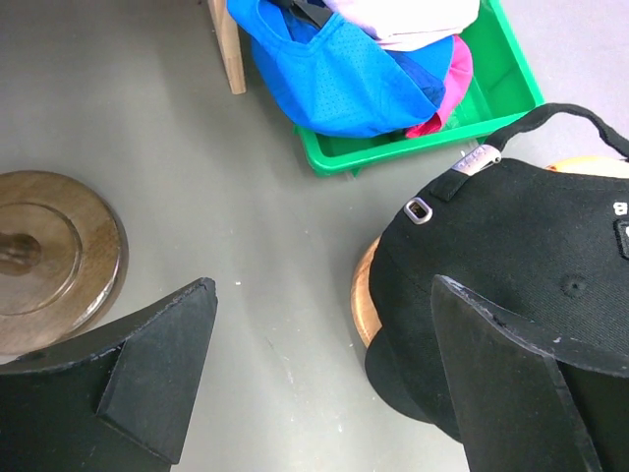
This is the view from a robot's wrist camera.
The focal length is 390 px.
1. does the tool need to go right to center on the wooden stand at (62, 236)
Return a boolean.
false
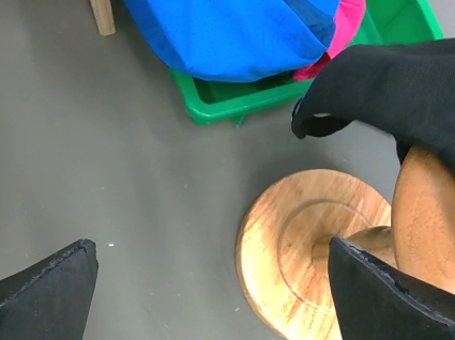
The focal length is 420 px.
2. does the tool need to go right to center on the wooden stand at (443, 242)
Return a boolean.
true
